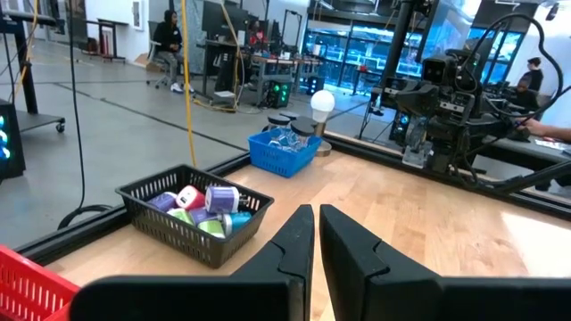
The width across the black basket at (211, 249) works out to 16 cm.
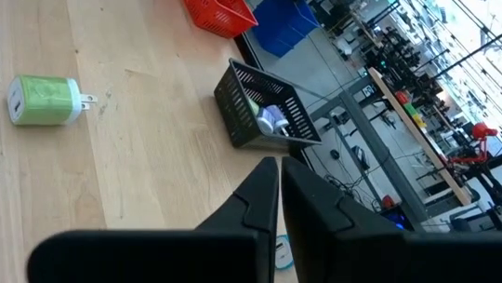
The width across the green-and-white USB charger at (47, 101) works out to 3 cm.
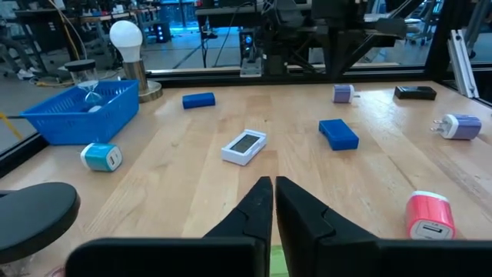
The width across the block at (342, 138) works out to 4 cm.
